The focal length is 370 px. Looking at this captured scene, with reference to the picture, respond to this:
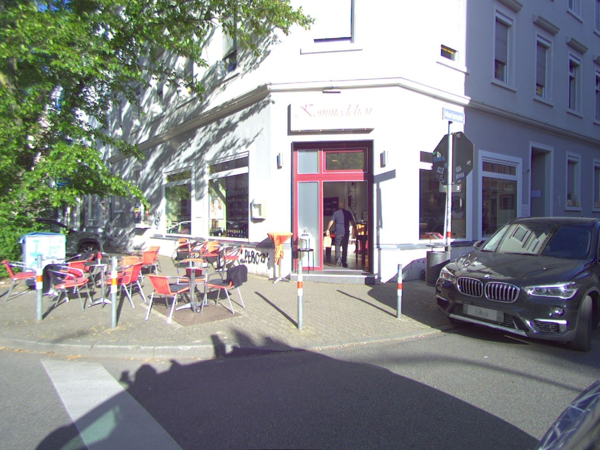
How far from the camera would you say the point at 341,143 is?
361 inches

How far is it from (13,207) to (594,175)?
20.0 meters

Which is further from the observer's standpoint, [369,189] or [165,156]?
[165,156]

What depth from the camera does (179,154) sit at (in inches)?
511

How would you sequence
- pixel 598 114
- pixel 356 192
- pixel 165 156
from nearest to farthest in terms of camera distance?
pixel 165 156, pixel 356 192, pixel 598 114

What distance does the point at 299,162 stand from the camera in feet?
30.6

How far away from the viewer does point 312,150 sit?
9.26 m

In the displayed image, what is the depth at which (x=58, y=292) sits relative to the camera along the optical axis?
701 centimetres

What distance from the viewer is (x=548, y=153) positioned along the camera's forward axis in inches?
540

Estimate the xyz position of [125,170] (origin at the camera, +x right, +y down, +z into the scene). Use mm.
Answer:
(-8500, -2568, 17705)

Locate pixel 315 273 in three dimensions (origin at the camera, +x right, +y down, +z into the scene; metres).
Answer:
(0.36, 1.09, 8.69)

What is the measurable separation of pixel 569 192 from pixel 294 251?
11413 mm

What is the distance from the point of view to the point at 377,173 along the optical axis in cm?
881

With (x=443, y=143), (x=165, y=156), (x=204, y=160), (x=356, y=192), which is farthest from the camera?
(x=356, y=192)

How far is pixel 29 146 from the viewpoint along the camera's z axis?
8.78 meters

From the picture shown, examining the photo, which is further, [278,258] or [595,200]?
[595,200]

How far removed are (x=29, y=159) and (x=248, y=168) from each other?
17.6 feet

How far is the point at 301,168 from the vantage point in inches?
367

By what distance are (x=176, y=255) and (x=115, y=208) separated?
25.5 feet

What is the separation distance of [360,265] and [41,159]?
7.76 metres

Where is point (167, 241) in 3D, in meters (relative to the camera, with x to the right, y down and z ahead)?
(-4.96, 0.60, 13.71)

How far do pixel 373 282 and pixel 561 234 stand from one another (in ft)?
11.9

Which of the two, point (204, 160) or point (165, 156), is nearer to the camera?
point (204, 160)
